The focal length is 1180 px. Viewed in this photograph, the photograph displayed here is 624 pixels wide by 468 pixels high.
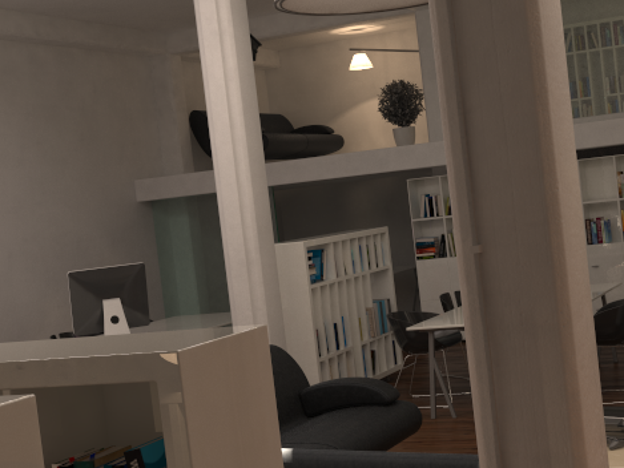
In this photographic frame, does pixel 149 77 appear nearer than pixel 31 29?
No

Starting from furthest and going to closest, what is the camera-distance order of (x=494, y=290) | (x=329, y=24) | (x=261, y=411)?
(x=329, y=24), (x=494, y=290), (x=261, y=411)

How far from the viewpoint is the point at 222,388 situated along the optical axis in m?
3.66

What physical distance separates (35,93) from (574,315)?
46.0ft

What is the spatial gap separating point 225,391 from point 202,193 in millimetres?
14988

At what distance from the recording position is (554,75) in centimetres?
426

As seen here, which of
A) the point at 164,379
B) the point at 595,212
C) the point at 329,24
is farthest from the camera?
the point at 329,24

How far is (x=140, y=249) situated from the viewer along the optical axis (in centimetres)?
1909

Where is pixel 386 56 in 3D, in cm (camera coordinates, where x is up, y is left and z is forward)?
(335, -141, 2224)

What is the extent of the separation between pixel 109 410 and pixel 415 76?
724 inches

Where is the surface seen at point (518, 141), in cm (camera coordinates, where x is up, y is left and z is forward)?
(33, -74, 419)

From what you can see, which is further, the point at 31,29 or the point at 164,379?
the point at 31,29

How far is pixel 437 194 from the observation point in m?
17.7

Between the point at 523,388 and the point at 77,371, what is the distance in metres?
1.60

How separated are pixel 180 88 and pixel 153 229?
242cm

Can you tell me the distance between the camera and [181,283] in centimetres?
1934

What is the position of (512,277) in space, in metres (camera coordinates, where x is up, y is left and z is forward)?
(-0.16, -0.73, 4.23)

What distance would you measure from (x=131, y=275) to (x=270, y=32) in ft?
20.3

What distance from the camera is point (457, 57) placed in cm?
424

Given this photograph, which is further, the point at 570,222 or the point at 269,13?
the point at 269,13

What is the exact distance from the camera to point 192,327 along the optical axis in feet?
48.0

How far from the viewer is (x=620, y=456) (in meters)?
6.97

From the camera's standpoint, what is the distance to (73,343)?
4.07 metres
